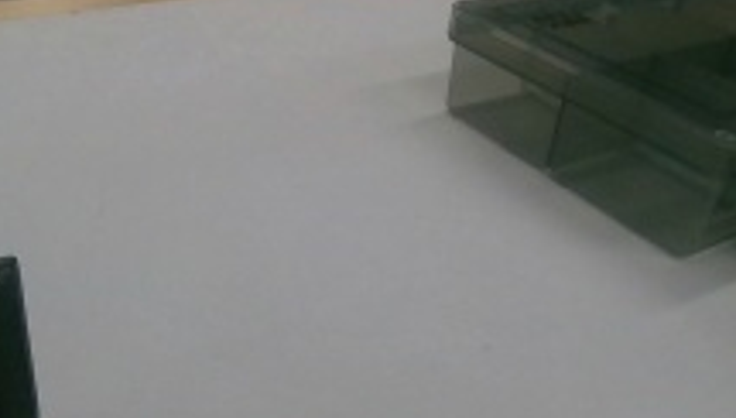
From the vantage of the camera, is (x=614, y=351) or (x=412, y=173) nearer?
(x=614, y=351)

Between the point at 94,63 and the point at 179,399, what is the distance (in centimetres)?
22.0

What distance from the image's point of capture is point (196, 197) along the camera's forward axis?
259mm

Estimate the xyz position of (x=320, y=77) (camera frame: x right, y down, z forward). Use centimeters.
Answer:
(-2.3, -6.2, 35.7)

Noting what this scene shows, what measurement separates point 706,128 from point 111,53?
10.40 inches

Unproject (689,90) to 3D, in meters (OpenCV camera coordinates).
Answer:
(0.108, -0.039, 0.262)

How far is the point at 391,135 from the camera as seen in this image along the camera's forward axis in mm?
311

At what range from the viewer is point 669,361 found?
0.685 feet

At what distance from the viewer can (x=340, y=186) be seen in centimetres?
27.4

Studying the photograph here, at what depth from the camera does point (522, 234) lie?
0.256 m

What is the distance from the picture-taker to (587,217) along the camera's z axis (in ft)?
0.883

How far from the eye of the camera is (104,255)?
0.225m

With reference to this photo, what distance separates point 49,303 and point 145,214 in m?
0.052

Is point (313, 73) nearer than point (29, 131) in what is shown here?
No

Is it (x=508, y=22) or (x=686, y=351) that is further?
(x=508, y=22)

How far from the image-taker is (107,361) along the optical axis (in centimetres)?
18.8

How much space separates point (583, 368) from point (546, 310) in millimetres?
24

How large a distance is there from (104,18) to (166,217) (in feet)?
0.644

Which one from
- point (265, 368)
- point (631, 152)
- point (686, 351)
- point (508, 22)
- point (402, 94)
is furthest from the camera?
point (402, 94)

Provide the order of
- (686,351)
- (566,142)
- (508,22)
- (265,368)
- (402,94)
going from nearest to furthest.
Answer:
1. (265,368)
2. (686,351)
3. (566,142)
4. (508,22)
5. (402,94)

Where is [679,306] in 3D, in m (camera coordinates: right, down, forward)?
(0.094, 0.030, 0.230)

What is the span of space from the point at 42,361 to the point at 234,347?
0.050 m

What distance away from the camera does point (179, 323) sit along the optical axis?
0.202 metres
